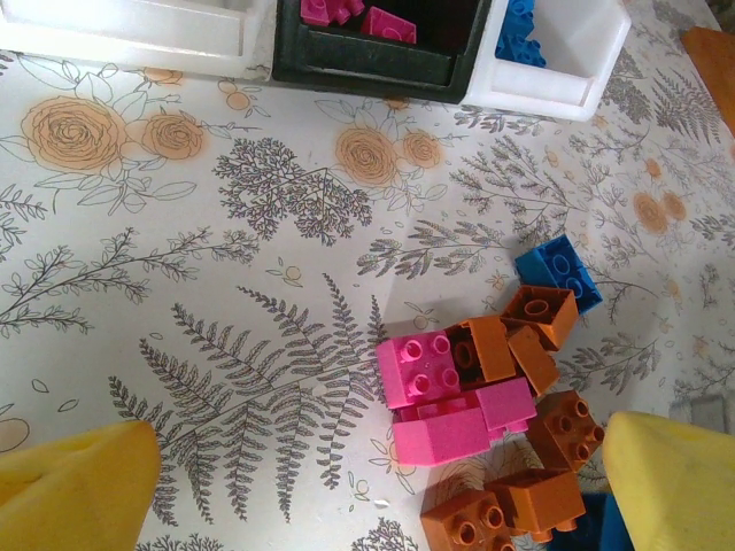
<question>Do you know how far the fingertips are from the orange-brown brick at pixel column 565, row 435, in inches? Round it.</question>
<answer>approx. 7in</answer>
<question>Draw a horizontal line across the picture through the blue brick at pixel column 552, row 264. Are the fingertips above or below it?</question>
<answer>below</answer>
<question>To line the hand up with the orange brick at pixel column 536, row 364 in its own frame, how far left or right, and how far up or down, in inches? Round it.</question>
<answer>right 3in; down 3in</answer>
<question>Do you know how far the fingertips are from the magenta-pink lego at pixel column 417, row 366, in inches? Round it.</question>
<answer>approx. 5in</answer>
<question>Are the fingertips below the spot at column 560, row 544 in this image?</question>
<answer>no</answer>
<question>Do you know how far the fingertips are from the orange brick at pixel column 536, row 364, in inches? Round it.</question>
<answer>approx. 6in</answer>
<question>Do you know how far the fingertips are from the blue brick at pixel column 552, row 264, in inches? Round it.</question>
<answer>approx. 8in</answer>
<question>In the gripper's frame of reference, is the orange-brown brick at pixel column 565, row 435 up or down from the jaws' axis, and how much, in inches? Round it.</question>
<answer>down 4in</answer>
